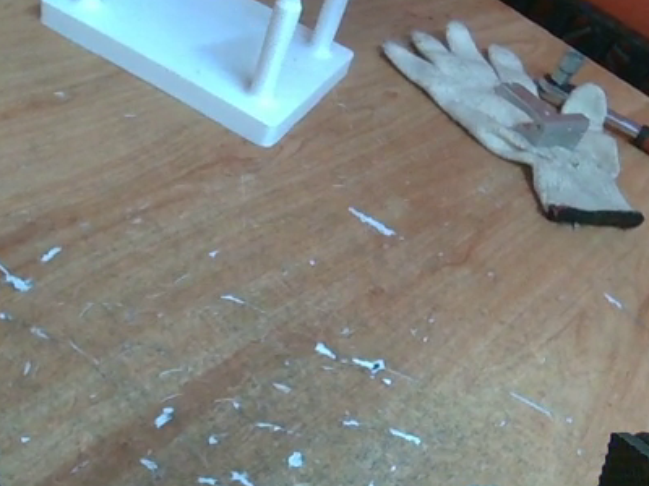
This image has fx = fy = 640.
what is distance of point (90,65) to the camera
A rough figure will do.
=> About 14 in.
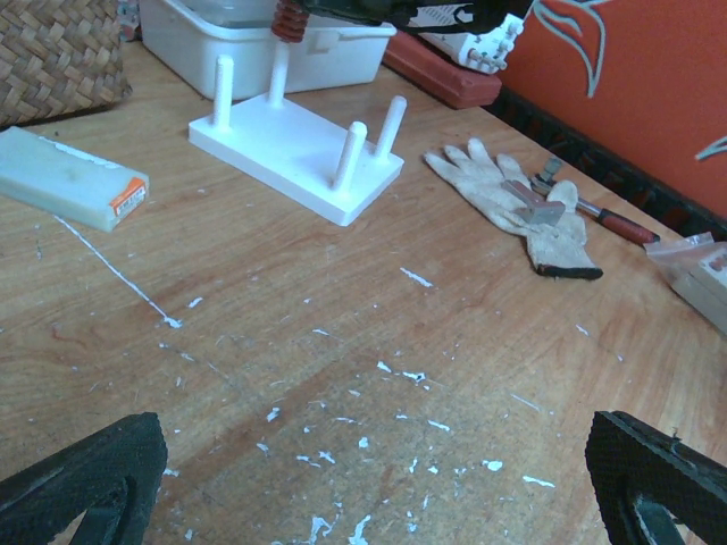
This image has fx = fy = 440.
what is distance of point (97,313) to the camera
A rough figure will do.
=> About 9 in.
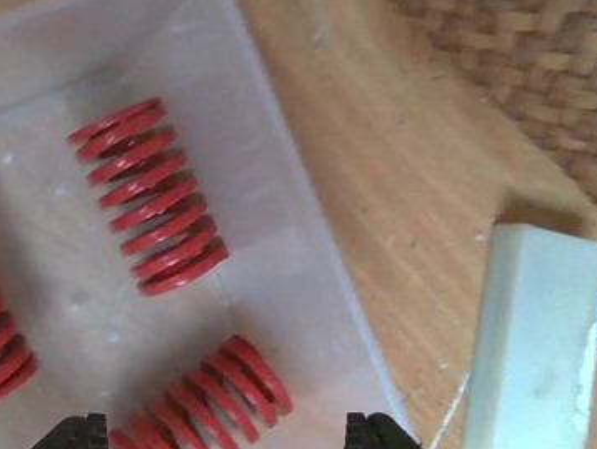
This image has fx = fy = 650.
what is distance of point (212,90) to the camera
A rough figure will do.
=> About 6 in.
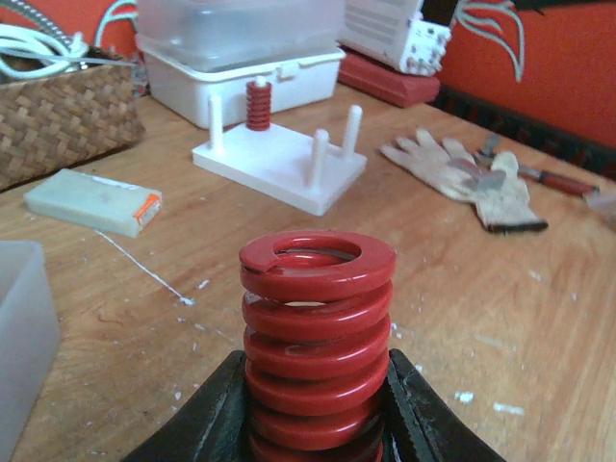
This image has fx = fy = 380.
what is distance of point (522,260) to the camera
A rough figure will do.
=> About 14 in.
